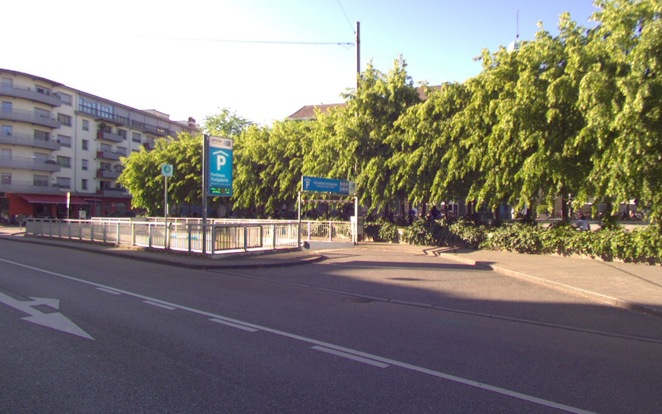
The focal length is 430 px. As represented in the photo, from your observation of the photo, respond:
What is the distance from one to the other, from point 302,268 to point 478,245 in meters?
7.59

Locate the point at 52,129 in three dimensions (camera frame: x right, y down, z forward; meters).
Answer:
(-36.42, -9.81, 56.16)

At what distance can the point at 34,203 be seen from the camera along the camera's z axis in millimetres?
52398

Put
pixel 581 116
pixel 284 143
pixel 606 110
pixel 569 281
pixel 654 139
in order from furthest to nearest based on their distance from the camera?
pixel 284 143 → pixel 581 116 → pixel 606 110 → pixel 654 139 → pixel 569 281

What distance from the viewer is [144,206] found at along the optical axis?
37.3 m

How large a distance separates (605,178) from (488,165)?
3.89 m

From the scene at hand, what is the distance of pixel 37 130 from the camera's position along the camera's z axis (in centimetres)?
5491

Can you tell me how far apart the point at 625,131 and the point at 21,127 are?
205ft

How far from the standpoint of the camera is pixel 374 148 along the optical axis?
20711mm

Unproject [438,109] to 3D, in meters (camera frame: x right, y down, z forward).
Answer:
(4.12, -3.63, 16.54)

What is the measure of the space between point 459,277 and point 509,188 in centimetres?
568

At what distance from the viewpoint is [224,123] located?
52799 mm

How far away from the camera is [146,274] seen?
436 inches

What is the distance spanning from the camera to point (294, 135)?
91.3ft

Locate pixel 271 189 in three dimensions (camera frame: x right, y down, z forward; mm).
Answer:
(-4005, -1154, 29300)

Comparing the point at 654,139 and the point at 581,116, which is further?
the point at 581,116

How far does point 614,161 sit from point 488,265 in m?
4.15

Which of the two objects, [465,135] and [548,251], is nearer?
[548,251]

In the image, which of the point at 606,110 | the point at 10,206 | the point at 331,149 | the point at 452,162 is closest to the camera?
the point at 606,110

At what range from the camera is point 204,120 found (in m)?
52.6

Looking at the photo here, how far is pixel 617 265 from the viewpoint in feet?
38.6

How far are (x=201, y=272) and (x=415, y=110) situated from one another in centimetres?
1122

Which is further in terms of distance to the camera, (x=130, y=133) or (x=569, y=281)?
(x=130, y=133)
